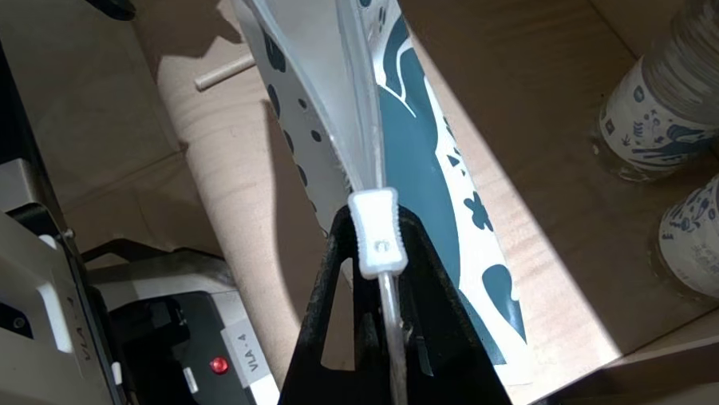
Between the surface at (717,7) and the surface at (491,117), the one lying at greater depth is the surface at (491,117).
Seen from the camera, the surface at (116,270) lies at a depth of 88.8 cm.
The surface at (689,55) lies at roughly 28.9 cm from the camera.
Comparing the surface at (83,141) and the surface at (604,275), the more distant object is the surface at (83,141).
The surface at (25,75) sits 137.3 cm from the camera.
